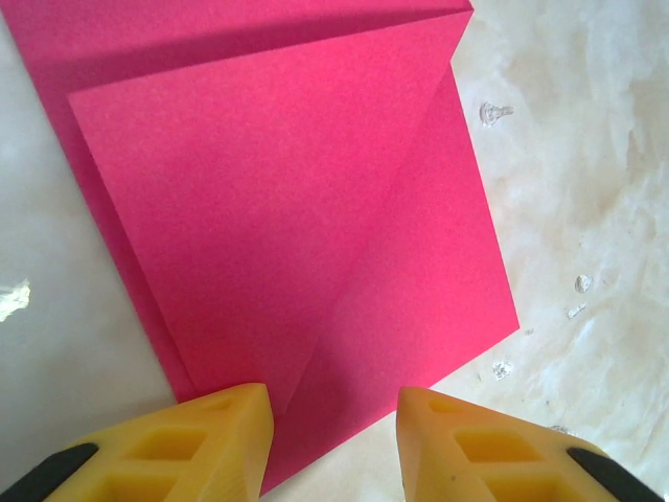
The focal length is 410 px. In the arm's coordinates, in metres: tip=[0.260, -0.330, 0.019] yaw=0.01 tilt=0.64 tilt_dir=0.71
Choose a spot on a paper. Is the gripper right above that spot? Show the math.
Paper: at (273, 161)
Where the gripper would land: (317, 394)
Error right in the picture ≈ -0.013 m
Error up in the picture ≈ 0.054 m
Picture right, in the arm's axes = (cos(yaw), sin(yaw)) = (cos(0.01), sin(0.01)) = (1.000, 0.010)
Picture up, in the arm's axes = (-sin(yaw), cos(yaw)) = (-0.010, 1.000)
Move = error right × picture right + error up × picture up = -0.013 × (1.000, 0.010) + 0.054 × (-0.010, 1.000) = (-0.014, 0.054) m
New position = tip + move = (0.260, -0.330) + (-0.014, 0.054) = (0.246, -0.276) m
Length of the move = √((-0.014)² + 0.054²) = 0.056 m
Lined up (within 0.02 m)? 0.056 ≥ 0.02, so no
